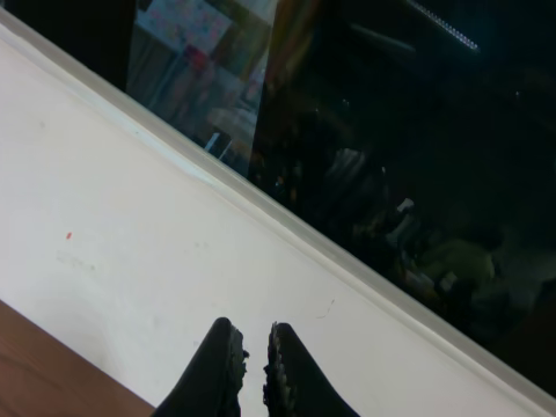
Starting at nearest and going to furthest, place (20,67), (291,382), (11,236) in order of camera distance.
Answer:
(291,382)
(20,67)
(11,236)

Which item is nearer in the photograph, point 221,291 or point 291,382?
point 291,382

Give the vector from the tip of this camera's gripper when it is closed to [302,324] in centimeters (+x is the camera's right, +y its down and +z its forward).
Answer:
(4.2, 12.9, 43.5)

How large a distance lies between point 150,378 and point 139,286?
0.501 feet

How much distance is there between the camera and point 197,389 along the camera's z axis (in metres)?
0.060

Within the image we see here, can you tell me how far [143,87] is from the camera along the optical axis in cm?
60.0

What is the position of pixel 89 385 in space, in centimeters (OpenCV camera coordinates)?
(-27.9, 26.2, 53.3)

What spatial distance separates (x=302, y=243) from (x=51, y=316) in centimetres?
40.3

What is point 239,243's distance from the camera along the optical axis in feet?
1.666

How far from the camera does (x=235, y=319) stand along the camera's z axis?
1.751ft

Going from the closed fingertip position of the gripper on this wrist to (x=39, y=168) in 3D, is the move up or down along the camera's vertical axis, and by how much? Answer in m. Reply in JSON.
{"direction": "up", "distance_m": 0.090}

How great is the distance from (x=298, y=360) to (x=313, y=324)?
479mm

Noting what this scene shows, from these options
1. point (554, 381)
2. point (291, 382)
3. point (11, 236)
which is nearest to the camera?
point (291, 382)

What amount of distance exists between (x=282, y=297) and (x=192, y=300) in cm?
12.8

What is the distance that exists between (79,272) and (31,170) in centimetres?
16.0

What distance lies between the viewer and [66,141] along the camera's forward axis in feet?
1.601

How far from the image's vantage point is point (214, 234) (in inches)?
19.94

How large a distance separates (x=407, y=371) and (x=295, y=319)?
173 mm

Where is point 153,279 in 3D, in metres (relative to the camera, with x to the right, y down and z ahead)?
(-0.179, 0.102, 0.527)

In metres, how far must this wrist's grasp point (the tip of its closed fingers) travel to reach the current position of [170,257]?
0.448

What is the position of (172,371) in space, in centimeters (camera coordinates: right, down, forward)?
(-16.2, 24.8, 55.9)

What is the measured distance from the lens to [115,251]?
0.521 metres

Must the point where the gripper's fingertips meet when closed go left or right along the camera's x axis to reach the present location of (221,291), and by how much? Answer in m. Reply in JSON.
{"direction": "left", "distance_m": 0.072}

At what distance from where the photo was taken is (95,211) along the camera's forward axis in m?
0.509

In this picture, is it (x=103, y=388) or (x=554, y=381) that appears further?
(x=554, y=381)

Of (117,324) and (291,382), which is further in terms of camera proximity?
(117,324)

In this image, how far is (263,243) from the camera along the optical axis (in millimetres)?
506
